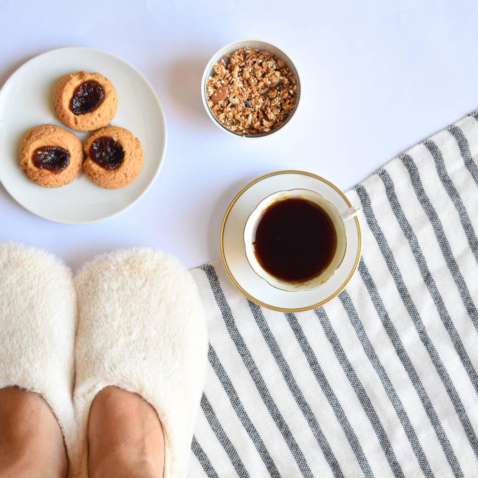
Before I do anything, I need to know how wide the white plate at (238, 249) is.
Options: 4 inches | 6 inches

6 inches

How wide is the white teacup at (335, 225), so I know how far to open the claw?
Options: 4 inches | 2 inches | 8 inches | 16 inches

4 inches

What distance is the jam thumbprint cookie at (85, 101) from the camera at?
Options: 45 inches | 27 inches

27 inches

